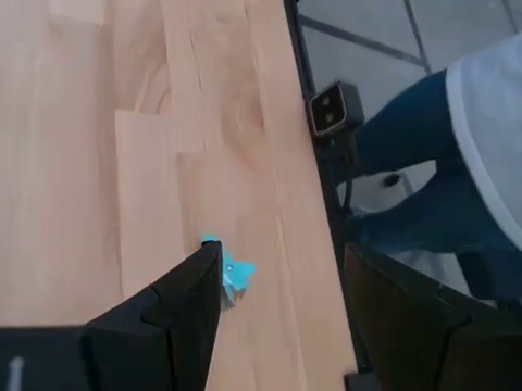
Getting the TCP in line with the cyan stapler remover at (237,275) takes 1 in left and 3 in down.
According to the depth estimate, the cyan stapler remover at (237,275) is 10 in from the camera.
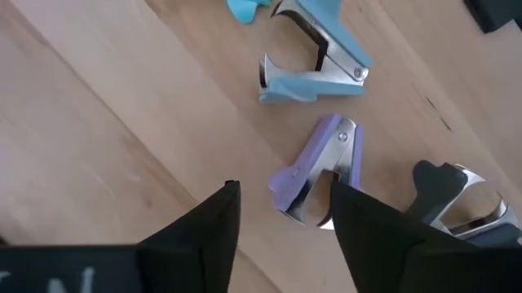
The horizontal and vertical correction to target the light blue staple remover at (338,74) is 1 in right and 2 in up.
